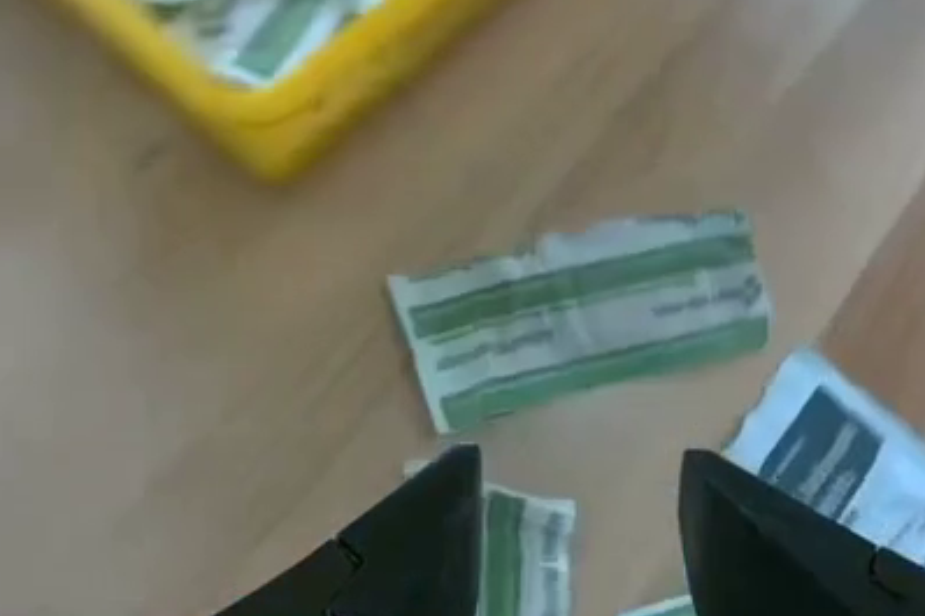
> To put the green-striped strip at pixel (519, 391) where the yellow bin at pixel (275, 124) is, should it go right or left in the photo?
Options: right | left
left
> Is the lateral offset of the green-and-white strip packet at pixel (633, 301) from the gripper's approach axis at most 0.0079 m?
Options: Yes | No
No
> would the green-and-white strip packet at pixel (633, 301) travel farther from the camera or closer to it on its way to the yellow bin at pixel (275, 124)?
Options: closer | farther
closer
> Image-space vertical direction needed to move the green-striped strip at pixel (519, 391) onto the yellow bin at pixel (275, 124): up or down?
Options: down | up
up
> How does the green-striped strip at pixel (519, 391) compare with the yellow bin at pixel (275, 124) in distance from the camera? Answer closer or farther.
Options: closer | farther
farther
